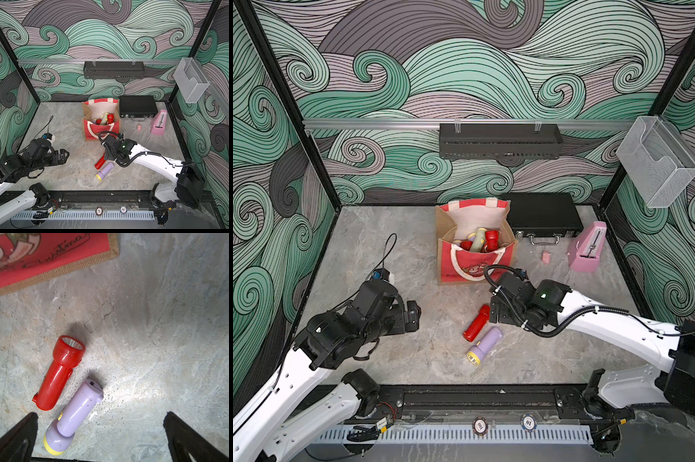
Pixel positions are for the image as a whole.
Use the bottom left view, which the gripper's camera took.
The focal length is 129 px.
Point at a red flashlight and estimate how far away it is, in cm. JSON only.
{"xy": [59, 374], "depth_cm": 19.5}
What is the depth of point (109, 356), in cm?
21.6
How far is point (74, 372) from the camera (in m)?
0.23
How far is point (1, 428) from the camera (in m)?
0.27
